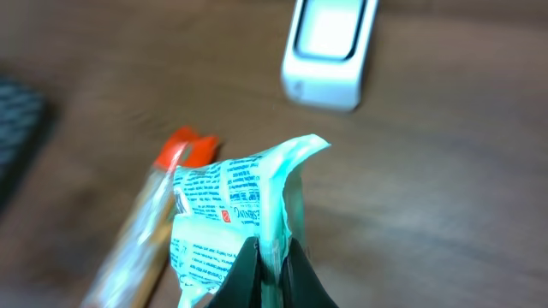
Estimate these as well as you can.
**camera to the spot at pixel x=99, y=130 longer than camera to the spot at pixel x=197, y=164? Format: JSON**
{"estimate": true}

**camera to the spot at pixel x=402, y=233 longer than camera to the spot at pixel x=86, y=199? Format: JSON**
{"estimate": false}

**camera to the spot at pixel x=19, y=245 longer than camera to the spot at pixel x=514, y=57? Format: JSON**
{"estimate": true}

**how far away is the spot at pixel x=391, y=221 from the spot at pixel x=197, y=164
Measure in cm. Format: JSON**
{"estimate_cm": 23.4}

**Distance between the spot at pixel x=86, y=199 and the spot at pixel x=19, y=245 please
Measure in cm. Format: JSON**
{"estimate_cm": 14.1}

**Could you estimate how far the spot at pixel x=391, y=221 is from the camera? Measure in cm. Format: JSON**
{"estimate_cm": 28.2}

